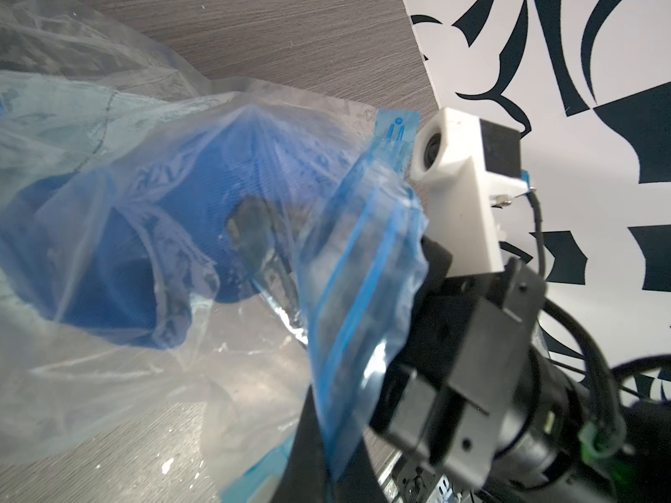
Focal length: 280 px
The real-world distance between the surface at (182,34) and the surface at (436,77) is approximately 419 mm.
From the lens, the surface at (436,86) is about 508 mm away.
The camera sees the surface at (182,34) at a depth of 252 mm.
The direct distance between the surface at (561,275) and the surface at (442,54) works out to 414 mm.
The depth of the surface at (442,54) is 473 mm.
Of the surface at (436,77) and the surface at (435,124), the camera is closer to the surface at (435,124).
